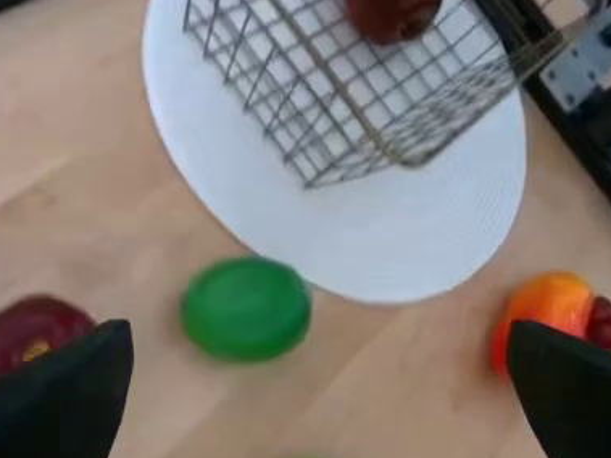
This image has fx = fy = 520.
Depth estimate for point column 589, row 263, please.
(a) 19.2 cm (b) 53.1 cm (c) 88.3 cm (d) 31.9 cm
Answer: b
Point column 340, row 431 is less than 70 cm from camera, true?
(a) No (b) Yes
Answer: b
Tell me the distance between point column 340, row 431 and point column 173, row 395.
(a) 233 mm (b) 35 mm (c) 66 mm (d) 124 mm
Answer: d
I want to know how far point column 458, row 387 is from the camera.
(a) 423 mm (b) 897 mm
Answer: a
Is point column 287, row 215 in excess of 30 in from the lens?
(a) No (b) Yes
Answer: a
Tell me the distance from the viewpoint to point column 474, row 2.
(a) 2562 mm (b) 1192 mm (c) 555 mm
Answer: c
